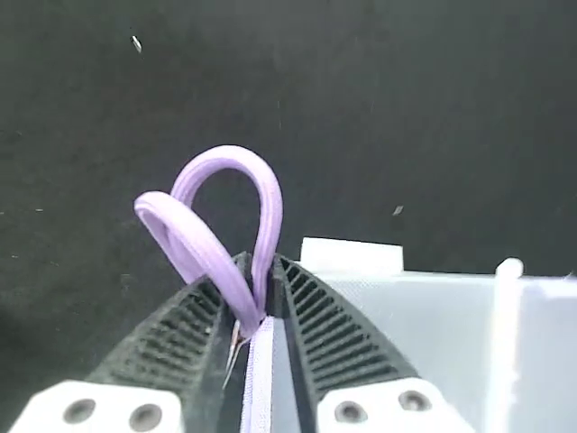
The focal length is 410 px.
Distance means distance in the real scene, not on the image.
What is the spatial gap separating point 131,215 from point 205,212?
49 millimetres

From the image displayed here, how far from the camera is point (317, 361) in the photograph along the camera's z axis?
89 millimetres

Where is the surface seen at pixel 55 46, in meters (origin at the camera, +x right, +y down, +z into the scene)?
(-0.164, -0.119, 0.296)

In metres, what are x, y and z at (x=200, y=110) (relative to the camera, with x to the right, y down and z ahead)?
(-0.057, -0.070, 0.282)

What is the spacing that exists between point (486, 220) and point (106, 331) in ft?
0.815

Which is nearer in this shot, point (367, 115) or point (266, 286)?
point (266, 286)

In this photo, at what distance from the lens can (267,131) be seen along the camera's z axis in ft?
0.911

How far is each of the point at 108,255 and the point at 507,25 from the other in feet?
1.027

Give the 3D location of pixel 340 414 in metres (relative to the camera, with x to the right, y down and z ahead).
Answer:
(0.010, 0.037, 0.074)

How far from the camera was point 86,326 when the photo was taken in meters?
0.256

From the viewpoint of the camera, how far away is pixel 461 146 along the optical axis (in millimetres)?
271

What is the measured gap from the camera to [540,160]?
0.881ft

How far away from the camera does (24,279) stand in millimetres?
263

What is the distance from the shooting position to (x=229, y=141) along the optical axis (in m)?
0.277

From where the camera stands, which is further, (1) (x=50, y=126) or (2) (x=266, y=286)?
(1) (x=50, y=126)

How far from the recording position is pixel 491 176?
0.267 metres

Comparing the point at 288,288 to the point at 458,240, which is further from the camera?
the point at 458,240

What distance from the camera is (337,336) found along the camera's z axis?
0.096m

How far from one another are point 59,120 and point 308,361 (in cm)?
27.0

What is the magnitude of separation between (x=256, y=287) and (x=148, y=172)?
17.3 centimetres

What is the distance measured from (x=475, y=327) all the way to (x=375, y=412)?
19.9 cm
